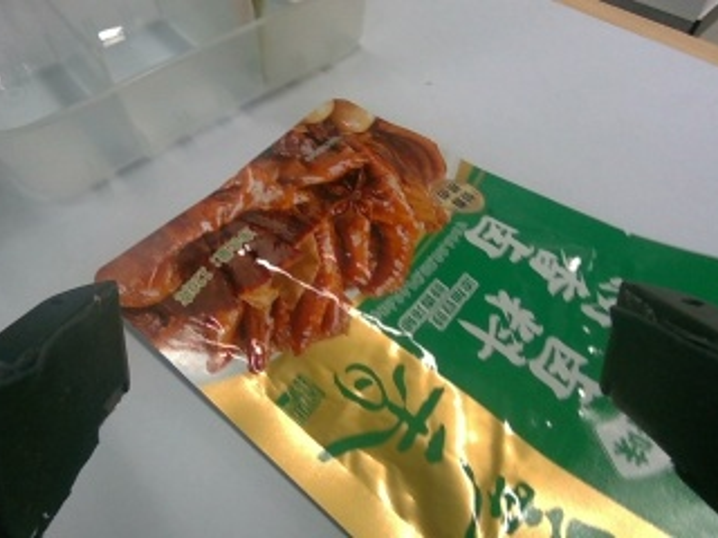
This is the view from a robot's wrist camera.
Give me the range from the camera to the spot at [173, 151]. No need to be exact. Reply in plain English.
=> Somewhere near 0.25 m.
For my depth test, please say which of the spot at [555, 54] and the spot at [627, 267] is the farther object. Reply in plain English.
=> The spot at [555, 54] is further.
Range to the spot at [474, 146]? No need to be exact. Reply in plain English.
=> It's about 0.26 m away.
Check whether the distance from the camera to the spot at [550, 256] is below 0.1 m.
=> no
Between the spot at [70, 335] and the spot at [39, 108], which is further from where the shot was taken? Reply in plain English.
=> It's the spot at [39, 108].
